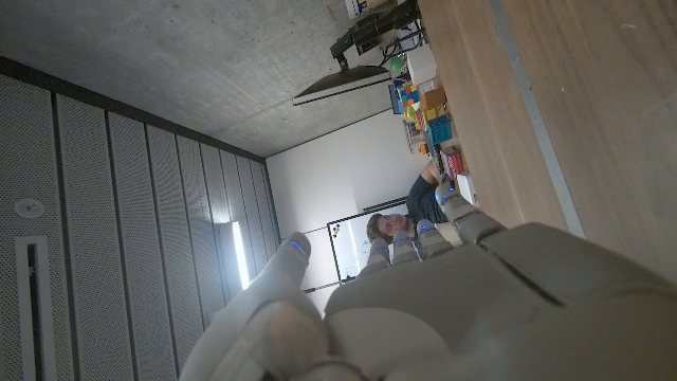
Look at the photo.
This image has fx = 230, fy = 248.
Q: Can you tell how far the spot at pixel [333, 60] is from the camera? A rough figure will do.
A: About 1.5 m.
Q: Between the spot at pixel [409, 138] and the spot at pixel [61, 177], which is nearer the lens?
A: I'd say the spot at pixel [61, 177].
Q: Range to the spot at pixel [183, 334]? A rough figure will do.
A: About 1.4 m.
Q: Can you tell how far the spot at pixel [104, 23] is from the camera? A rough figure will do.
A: Somewhere near 0.9 m.
